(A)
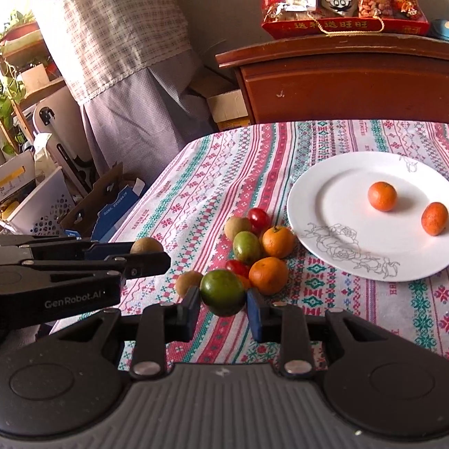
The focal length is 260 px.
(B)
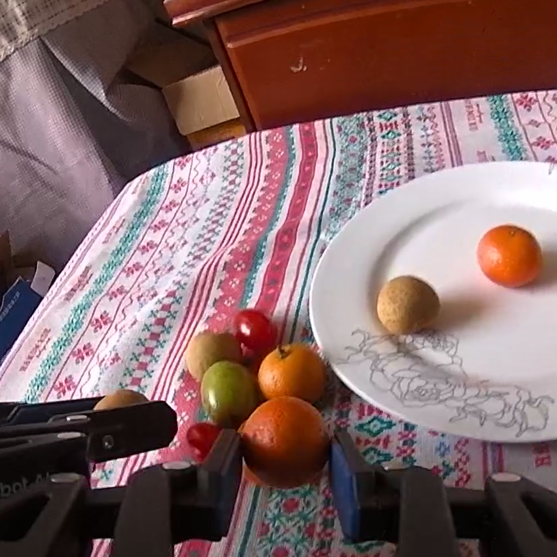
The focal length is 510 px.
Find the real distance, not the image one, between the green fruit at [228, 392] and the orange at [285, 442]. 8.9 cm
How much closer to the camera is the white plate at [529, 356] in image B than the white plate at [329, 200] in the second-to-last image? 6.4 cm
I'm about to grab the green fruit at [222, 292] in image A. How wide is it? 2.4 cm
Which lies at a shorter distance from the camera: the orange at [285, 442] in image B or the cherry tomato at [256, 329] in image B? the orange
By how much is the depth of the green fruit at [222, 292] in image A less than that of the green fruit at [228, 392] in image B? 8.4 cm
